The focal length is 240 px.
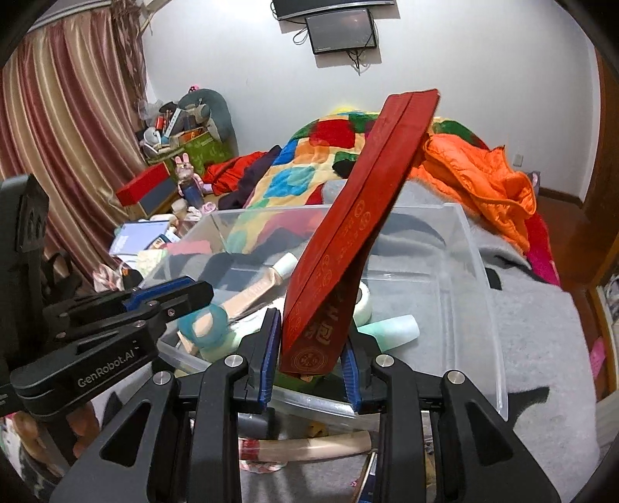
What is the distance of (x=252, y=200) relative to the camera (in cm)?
65.7

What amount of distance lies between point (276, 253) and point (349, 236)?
189mm

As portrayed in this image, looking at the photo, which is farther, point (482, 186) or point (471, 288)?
point (482, 186)

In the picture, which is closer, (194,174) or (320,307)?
(320,307)

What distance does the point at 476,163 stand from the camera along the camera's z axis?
0.342 metres

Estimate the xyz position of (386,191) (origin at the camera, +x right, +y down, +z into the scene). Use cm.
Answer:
(2.3, -1.8, 6.3)

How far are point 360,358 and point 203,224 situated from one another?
225 millimetres

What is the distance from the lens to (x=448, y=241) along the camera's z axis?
0.180 meters

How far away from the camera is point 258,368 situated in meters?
0.074

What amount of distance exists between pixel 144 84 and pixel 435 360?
8.265ft

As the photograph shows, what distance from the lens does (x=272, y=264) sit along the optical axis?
27.0 centimetres

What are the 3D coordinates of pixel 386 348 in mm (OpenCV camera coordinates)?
(61, 68, 161)

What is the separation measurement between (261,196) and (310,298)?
59.6 cm

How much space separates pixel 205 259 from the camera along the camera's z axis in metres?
0.251

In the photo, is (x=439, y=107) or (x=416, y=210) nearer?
(x=416, y=210)

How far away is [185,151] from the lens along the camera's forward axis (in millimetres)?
1383

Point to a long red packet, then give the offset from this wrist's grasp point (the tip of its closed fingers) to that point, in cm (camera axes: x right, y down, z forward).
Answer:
[360, 228], offset (1.5, -4.5, -6.0)

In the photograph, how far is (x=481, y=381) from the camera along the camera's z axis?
7.8 centimetres
